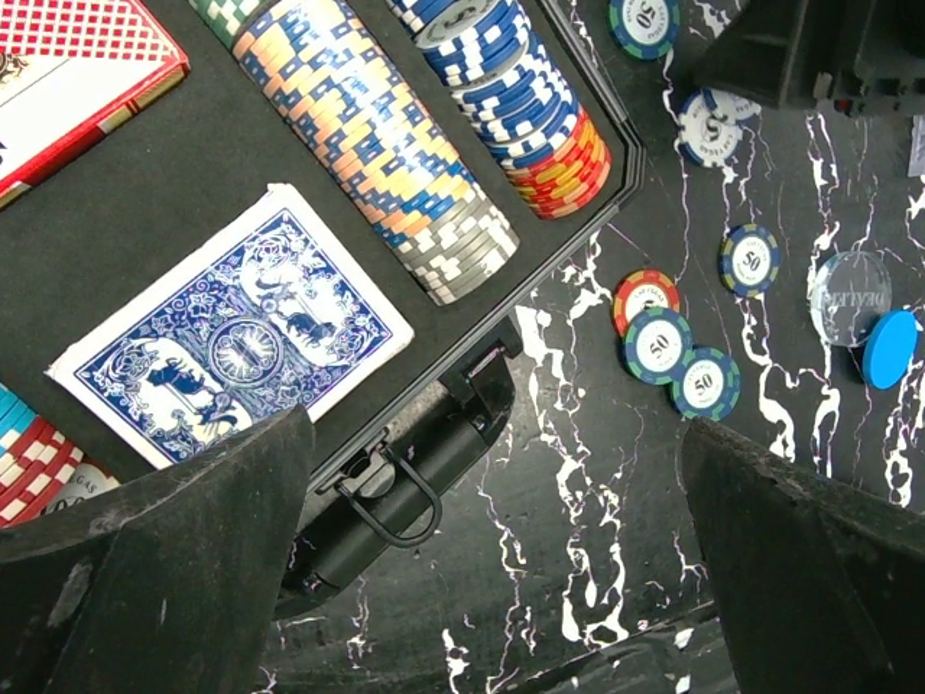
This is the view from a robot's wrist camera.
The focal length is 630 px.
Quick one: depth of the blue disc at 893,333 in mm? No need to be exact. Leave out the unit.
Answer: 379
Along the approach axis only, how far from the fingertips to the red cross-hatched card deck at 29,73 in mm? No need to be exact. Leave out the unit.
Answer: 83
hmm, the blue disc at 893,333... left of my hand or right?
Answer: right
